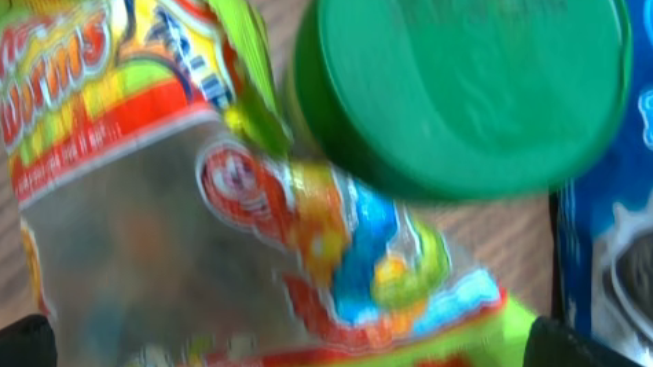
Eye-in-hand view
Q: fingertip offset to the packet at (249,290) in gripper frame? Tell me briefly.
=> Should be 7 mm to the left, 2 mm up and 15 mm forward.
